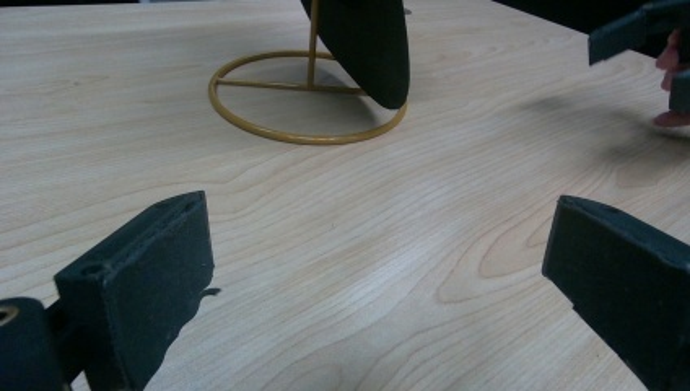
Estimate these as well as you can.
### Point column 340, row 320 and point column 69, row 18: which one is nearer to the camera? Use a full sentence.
Of point column 69, row 18 and point column 340, row 320, the one nearer the lens is point column 340, row 320.

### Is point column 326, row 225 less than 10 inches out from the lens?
Yes

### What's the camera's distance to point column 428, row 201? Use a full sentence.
Seen from the camera, point column 428, row 201 lies at a depth of 8.1 inches.

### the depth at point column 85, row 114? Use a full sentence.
From the lens, point column 85, row 114 is about 9.2 inches away.

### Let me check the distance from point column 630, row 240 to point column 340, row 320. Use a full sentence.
In the real scene, point column 630, row 240 and point column 340, row 320 are separated by 4.1 inches, point to point.

